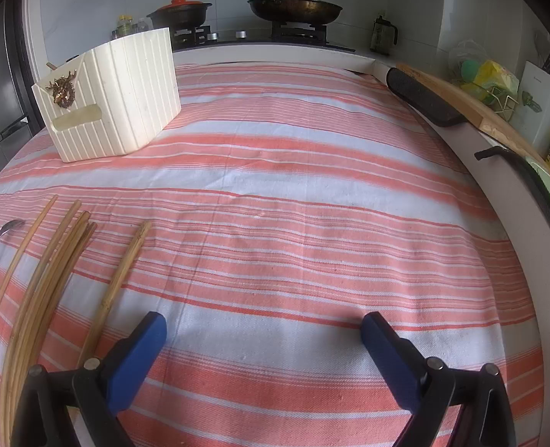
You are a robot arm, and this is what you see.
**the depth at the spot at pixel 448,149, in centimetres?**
24.8 centimetres

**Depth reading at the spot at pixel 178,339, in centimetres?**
9.7 centimetres

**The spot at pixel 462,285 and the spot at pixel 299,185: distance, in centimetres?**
13.9 centimetres

